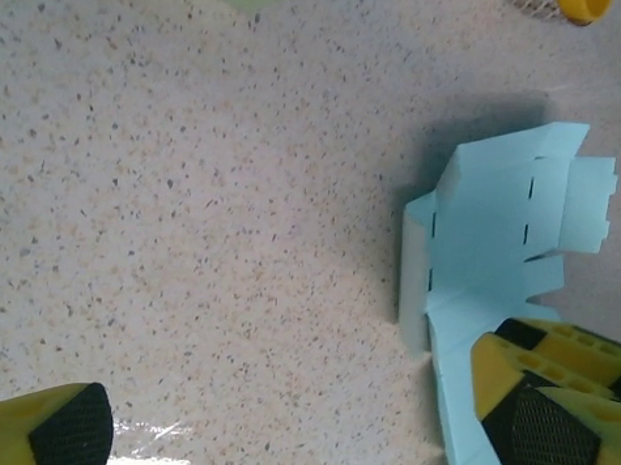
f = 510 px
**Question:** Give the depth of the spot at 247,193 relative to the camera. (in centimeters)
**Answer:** 29.0 cm

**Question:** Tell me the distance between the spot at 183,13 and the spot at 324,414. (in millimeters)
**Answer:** 263 mm

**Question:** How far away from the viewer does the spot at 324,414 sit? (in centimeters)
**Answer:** 34.7 cm

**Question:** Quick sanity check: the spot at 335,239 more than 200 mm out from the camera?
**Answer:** yes

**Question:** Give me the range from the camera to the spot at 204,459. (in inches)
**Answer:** 11.4 in

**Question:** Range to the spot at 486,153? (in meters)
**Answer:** 0.386 m

